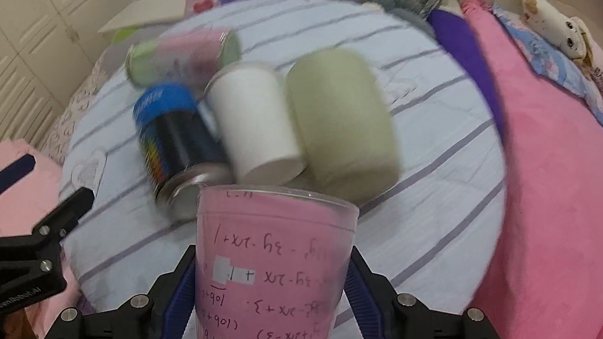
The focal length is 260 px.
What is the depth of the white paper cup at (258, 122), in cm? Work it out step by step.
Actual size ≈ 5.2 cm
Opposite edges: (221, 137), (288, 112)
Size in the image = sqrt((288 - 221)^2 + (137 - 112)^2) = 72 px
Depth = focal length * actual size / size in the image = 260 * 5.2 / 72 = 18.8 cm
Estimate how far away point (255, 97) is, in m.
0.182
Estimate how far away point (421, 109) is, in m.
0.226
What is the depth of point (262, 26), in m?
0.329
